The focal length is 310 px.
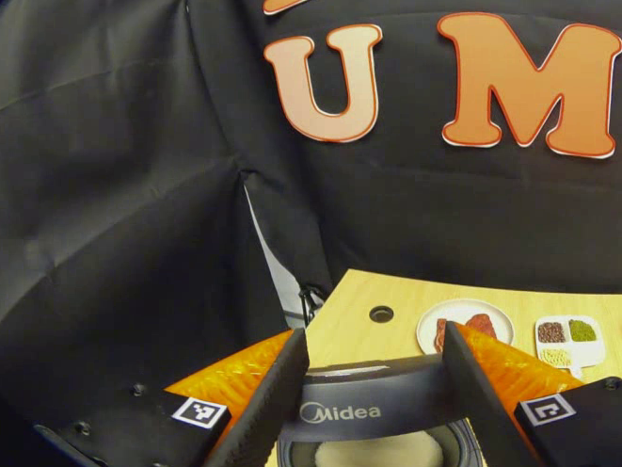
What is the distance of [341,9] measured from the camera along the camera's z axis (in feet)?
1.555

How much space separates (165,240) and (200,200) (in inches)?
7.05

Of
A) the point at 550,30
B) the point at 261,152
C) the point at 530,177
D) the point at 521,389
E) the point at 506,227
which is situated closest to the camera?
the point at 521,389

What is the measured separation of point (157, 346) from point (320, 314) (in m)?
0.517

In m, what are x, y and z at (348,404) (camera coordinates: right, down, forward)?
(0.013, 0.095, 0.124)

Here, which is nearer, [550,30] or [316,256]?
[550,30]

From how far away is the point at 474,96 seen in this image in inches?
16.69

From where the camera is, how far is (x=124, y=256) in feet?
2.063

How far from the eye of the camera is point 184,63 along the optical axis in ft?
2.329

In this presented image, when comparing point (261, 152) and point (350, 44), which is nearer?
point (350, 44)

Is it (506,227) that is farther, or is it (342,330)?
(342,330)

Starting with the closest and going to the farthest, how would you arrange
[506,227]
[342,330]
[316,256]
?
[506,227] < [342,330] < [316,256]

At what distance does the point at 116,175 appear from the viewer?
598mm

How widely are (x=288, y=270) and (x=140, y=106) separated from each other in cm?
87.3

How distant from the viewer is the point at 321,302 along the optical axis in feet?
4.425

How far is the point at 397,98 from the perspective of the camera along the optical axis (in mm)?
531

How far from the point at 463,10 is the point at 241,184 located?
2.825 ft

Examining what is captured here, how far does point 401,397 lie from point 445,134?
21.32 inches

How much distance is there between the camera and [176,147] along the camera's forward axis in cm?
74.7

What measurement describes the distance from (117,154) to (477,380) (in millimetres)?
782

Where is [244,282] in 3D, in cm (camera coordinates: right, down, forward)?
(-26.1, 21.6, 112.8)

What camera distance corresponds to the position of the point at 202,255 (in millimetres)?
894

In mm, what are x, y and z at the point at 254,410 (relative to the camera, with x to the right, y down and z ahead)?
(-22, 67, 83)
